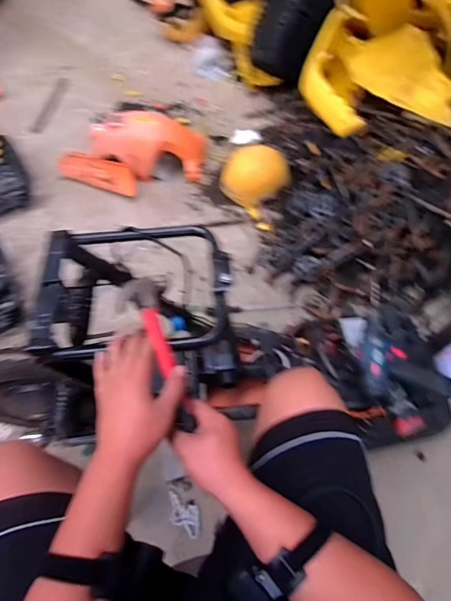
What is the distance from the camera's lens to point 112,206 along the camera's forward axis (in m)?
1.638

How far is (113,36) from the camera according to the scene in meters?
2.310

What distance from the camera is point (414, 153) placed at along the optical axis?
1.470 meters

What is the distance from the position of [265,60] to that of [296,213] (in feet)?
2.801

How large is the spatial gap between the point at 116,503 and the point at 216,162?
1547 mm

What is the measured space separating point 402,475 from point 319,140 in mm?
1249

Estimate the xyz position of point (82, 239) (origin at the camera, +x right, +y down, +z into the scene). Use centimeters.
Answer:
(-23.7, -10.1, 66.7)

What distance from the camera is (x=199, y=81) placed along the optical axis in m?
2.094

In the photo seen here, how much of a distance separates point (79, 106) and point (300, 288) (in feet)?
4.828

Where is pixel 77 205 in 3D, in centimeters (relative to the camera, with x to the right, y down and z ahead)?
(-60.3, -38.6, 163.9)

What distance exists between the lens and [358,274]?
142.5 centimetres

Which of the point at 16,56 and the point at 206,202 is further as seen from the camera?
the point at 16,56

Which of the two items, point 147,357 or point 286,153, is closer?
point 147,357

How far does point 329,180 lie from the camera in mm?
1454

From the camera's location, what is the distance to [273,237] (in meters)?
1.495

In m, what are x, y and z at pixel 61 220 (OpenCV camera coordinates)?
(-0.660, -0.321, 1.625)

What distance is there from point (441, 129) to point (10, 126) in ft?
6.114

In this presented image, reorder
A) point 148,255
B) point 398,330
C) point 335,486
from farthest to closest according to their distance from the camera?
point 148,255, point 398,330, point 335,486

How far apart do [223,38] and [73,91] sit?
2.735 ft

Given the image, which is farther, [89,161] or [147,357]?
[89,161]

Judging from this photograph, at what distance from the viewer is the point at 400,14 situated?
162.2 centimetres

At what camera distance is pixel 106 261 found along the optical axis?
741mm

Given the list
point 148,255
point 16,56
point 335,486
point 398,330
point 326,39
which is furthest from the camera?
point 16,56
